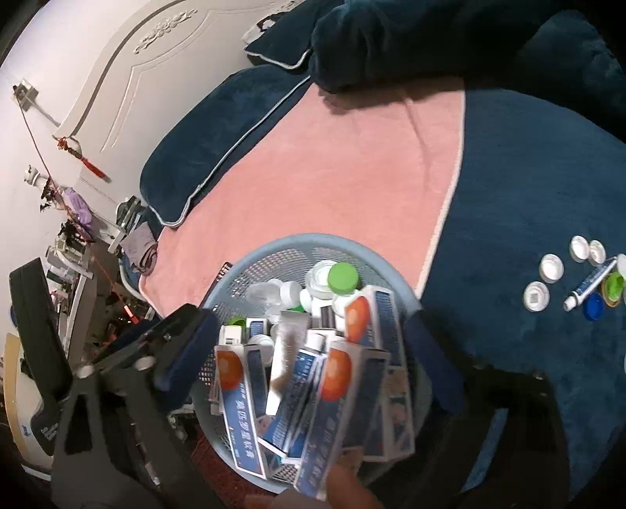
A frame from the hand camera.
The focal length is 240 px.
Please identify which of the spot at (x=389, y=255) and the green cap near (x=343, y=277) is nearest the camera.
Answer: The green cap near (x=343, y=277).
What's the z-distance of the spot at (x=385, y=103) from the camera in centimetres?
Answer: 41.5 cm.
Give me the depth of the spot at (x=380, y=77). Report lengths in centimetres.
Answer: 36.3 cm.
